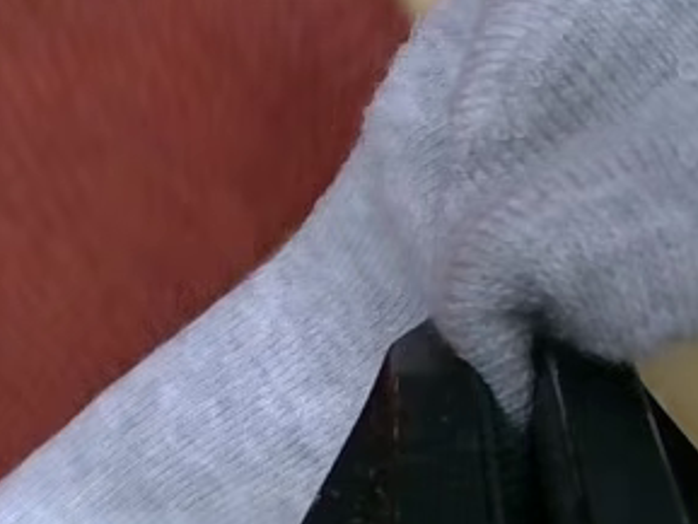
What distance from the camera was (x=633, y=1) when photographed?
0.07m

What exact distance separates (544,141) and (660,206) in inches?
0.46

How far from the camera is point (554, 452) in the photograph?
0.222ft

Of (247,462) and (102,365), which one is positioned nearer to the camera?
(247,462)

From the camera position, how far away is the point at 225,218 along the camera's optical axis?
146 millimetres

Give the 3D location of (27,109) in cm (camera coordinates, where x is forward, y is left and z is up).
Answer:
(14.6, 4.9, 2.3)

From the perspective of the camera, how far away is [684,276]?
0.07 metres

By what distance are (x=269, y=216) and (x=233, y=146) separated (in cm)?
1.2

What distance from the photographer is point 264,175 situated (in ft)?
0.48

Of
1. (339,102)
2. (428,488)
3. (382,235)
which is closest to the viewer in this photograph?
(428,488)

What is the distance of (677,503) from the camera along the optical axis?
6.3 cm

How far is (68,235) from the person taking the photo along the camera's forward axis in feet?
0.48

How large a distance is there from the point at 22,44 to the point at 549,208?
0.10 metres

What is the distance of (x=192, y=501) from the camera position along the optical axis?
4.82 inches

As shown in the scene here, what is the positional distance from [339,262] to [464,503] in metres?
0.06

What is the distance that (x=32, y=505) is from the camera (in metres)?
0.13

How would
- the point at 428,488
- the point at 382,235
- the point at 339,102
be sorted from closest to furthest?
the point at 428,488
the point at 382,235
the point at 339,102

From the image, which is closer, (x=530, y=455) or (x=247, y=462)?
(x=530, y=455)

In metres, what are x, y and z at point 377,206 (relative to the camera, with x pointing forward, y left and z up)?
(0.110, -0.003, 0.007)

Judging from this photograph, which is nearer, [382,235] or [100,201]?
[382,235]

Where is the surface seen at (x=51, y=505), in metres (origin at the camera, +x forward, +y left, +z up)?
(0.129, 0.039, -0.032)

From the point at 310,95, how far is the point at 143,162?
2.8 cm

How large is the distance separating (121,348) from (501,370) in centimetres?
8.6
